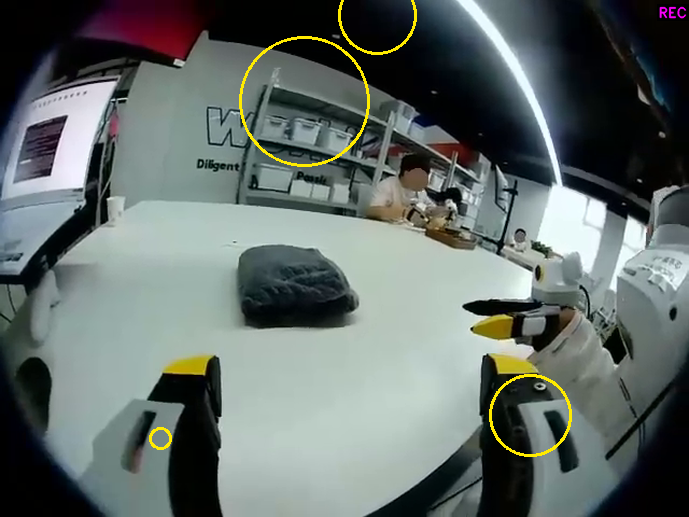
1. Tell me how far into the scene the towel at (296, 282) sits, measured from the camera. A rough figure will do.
Around 31 centimeters.
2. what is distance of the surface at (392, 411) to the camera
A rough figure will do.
Maybe 20 centimeters.
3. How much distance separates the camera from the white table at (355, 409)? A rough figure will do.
The depth is 20 centimeters.
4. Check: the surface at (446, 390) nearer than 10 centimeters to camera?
No
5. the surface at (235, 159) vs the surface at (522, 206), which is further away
Looks like the surface at (522, 206).
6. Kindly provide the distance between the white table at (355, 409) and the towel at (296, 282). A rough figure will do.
About 18 centimeters.
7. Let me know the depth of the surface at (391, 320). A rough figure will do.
About 38 centimeters from the camera.
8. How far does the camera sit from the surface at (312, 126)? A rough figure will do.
205 centimeters or so.
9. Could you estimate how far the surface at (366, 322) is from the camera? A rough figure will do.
About 36 centimeters.
